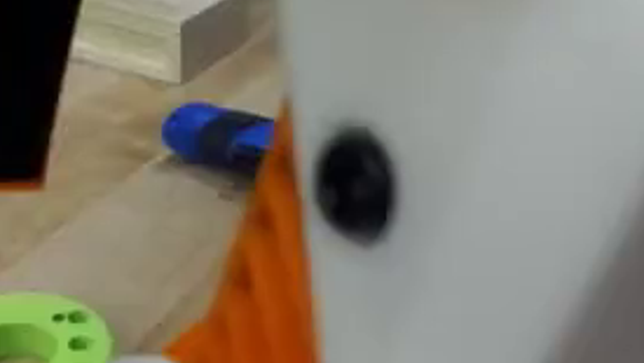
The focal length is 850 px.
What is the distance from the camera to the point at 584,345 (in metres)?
0.067

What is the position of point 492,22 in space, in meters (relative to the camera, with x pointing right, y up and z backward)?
(0.013, 0.012, -0.066)

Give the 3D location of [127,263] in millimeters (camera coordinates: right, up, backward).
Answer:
(-106, -45, -465)

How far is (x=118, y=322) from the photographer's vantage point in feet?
1.387

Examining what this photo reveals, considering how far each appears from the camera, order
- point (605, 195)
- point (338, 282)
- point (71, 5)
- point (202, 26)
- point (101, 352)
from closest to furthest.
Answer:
point (605, 195) → point (338, 282) → point (71, 5) → point (101, 352) → point (202, 26)

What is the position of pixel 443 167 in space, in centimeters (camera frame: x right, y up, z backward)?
(1.0, 0.1, -7.1)

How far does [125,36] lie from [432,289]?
64.7cm

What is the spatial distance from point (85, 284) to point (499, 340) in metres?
0.403

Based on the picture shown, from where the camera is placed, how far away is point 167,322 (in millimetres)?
426

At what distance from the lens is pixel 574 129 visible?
62mm

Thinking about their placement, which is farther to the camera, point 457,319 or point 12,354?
point 12,354

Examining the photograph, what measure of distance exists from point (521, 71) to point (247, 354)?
0.065 meters

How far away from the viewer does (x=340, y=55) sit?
0.082 metres

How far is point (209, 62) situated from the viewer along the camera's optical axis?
2.316ft

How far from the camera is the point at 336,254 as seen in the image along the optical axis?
0.085 metres

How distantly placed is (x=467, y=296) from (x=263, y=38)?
2.380 feet

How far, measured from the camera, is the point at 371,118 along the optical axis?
7.9cm

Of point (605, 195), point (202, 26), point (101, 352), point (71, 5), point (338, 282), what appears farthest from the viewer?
point (202, 26)

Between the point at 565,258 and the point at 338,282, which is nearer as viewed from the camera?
the point at 565,258

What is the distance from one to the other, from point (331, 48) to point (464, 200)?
0.074 ft

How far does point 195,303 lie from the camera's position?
1.442ft
